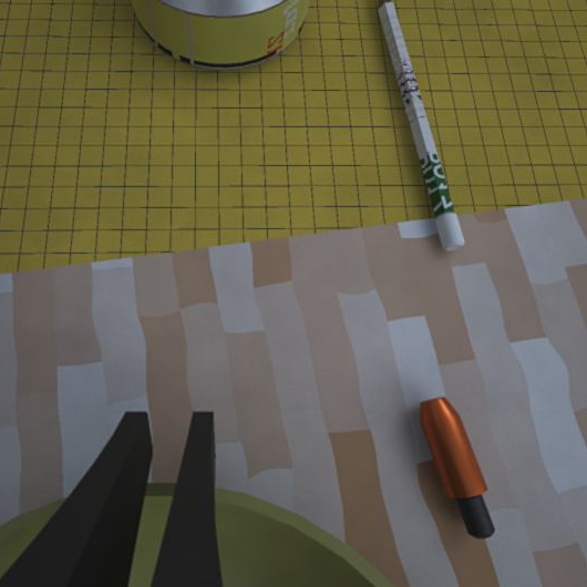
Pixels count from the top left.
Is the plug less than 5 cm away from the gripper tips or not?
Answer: No
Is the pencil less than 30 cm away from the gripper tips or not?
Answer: Yes
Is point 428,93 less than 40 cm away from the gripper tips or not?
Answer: Yes
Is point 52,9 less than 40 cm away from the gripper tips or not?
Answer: Yes
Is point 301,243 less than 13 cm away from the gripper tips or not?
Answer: Yes
